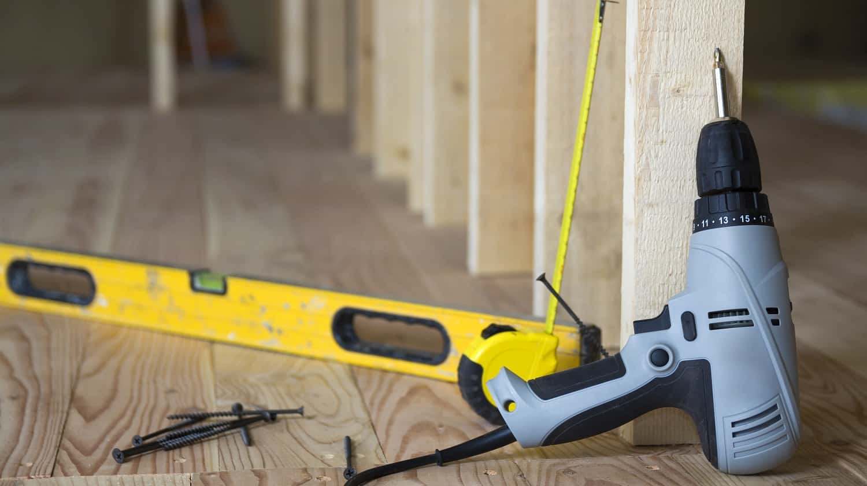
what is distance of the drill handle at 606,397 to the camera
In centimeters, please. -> It's about 96.0 cm away.
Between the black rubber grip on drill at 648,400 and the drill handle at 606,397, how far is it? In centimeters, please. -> I get 2.8 cm.
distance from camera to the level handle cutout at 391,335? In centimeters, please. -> Somewhere near 125.8 cm.
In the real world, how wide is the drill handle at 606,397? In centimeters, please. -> I'd put it at 4.6 cm.
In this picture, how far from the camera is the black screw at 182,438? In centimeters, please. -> 100.6 cm.
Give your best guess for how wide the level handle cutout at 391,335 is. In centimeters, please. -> Close to 3.7 cm.
